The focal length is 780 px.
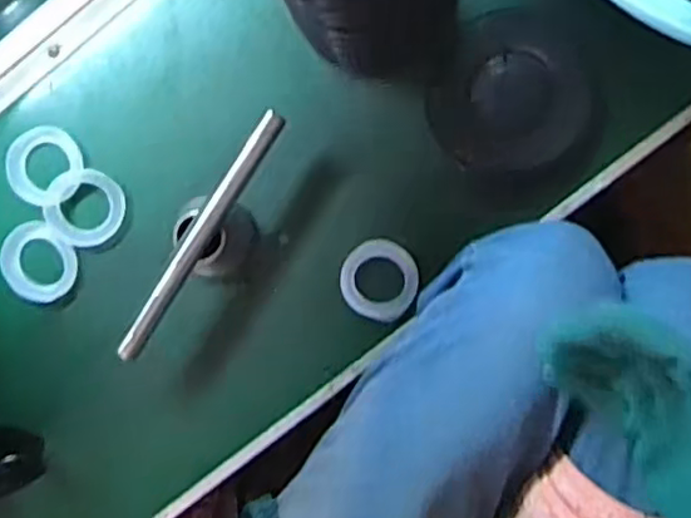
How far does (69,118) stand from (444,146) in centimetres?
29.2

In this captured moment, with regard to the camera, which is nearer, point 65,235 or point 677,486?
point 677,486

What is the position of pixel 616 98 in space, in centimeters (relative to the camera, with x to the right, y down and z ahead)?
(20.0, -11.8, 57.7)

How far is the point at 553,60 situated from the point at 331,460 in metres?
0.33

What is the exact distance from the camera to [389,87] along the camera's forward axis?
58.1 cm

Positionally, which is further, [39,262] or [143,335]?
[39,262]

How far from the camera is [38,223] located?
609 millimetres

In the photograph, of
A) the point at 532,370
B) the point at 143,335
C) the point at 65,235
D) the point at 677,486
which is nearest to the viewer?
the point at 677,486

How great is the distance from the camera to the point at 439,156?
1.917 ft

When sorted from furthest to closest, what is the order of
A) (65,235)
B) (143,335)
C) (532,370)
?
1. (65,235)
2. (143,335)
3. (532,370)

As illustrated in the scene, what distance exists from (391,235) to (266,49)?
171mm

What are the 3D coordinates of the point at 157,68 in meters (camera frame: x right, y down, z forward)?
(-0.146, -0.147, 0.603)

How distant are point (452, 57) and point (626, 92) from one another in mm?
131

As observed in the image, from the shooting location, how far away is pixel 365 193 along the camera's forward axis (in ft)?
1.97

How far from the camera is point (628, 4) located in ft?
1.51

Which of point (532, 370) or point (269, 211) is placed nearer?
point (532, 370)

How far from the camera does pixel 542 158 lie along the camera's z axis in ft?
1.91

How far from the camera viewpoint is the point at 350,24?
0.56 metres

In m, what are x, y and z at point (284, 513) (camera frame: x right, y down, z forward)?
(-0.045, 0.187, 0.571)

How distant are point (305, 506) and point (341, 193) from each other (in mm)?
234

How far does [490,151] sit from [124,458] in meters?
0.39

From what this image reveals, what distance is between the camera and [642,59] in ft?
1.85

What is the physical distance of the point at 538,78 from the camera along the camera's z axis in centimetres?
57.1
